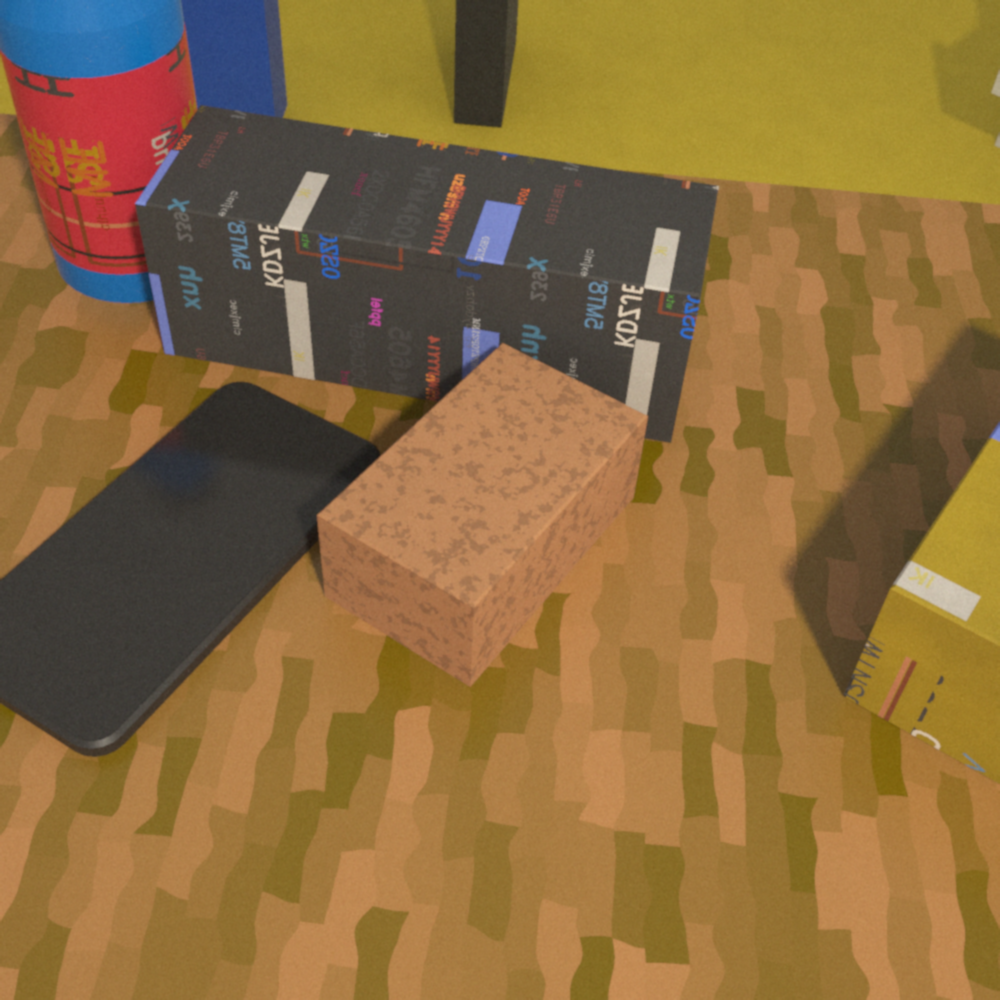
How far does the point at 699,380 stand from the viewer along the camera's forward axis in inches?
20.63

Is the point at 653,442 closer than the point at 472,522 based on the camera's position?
No

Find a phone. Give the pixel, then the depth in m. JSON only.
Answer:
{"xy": [167, 564], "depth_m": 0.441}

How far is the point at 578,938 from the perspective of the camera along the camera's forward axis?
1.213 feet

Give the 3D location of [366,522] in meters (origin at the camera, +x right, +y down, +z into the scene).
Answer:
(-0.042, 0.007, 0.410)

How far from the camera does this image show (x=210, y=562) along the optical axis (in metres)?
0.442

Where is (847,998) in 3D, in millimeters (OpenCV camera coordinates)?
(96, 138, 362)

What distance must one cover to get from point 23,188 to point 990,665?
1.490ft

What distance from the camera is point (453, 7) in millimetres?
2368

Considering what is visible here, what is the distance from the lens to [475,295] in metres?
0.465

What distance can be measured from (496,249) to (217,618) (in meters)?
0.158

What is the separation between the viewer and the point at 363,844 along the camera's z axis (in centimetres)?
38.6

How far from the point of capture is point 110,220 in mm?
509

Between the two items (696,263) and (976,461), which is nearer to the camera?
(976,461)

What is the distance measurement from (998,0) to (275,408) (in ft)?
7.898

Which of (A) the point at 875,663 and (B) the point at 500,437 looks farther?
(B) the point at 500,437

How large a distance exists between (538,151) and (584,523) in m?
1.729

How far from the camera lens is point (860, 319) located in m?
0.553
